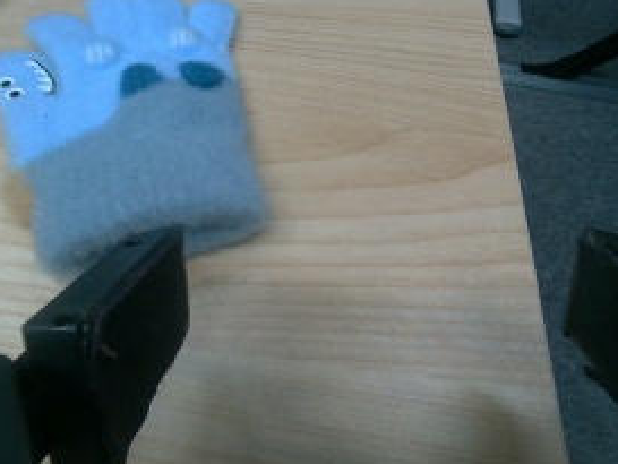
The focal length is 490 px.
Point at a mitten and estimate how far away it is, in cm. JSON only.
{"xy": [118, 105], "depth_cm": 14.9}
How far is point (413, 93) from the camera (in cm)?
18.0
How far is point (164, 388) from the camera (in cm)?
11.1
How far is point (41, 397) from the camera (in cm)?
6.3
